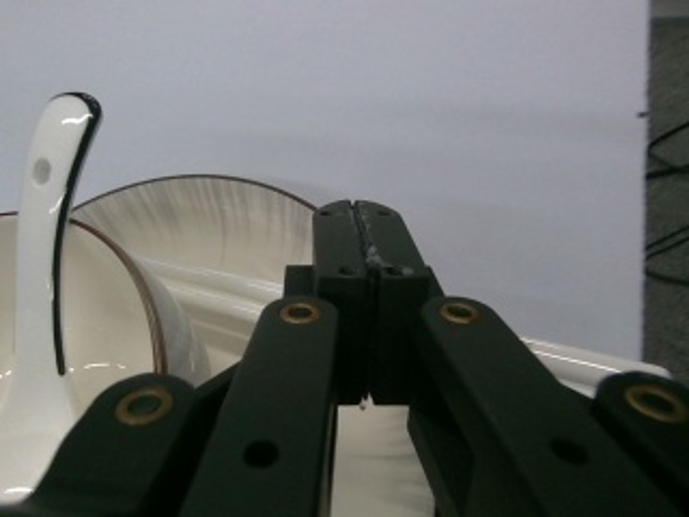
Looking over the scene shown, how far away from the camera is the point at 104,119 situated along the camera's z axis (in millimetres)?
240

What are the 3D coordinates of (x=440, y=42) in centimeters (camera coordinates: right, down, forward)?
(4.3, -9.7, 21.1)

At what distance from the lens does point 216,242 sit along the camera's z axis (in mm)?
175

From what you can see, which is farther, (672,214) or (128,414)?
(672,214)

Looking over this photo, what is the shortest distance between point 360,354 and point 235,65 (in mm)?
196

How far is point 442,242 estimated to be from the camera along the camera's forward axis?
0.557 feet

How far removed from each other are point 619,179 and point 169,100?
20.5cm

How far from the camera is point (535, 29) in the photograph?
202 mm

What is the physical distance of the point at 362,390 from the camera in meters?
0.09

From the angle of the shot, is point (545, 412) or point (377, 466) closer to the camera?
point (545, 412)

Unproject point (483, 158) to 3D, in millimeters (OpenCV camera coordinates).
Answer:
(53, -38, 181)

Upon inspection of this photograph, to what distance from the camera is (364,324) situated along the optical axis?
8.7 cm

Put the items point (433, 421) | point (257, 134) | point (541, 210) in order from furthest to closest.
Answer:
point (257, 134) → point (541, 210) → point (433, 421)

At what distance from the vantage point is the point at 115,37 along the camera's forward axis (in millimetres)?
271

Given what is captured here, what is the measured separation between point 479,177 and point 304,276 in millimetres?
109

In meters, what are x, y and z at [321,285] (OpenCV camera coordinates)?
(-0.004, 0.005, 0.083)

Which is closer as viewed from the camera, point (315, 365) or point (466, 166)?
point (315, 365)

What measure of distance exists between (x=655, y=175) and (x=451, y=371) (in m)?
1.02

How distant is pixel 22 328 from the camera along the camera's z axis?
0.12 m

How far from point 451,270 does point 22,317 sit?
12.9 centimetres

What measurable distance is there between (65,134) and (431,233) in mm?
119

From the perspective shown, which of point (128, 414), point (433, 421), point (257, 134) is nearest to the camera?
point (128, 414)

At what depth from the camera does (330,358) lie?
6.6cm
